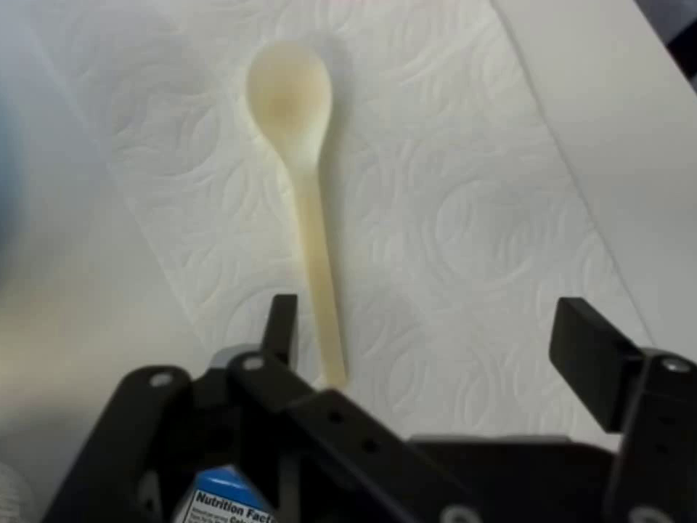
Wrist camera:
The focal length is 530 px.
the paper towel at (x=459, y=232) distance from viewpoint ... 24.2 cm.
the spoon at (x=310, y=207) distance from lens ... 23.1 cm.
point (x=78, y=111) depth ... 22.0 cm.
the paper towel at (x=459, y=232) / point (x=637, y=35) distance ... 12.8 cm.
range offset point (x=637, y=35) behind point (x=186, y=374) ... 14.4 cm.
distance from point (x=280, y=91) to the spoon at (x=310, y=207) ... 5.2 cm.
